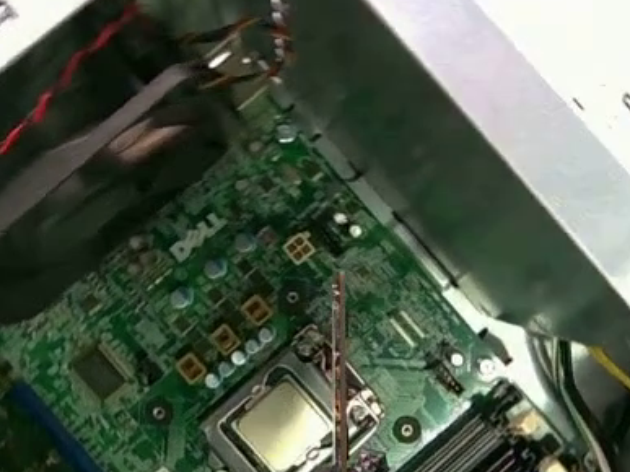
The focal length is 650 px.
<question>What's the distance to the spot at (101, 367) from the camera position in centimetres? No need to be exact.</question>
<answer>Estimated at 27 cm.</answer>
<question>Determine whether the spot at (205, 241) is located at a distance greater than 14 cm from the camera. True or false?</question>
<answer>True</answer>
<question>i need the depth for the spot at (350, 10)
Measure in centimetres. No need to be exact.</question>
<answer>15 cm or so.</answer>
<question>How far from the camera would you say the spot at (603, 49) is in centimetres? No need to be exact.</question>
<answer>Its depth is about 14 cm.</answer>
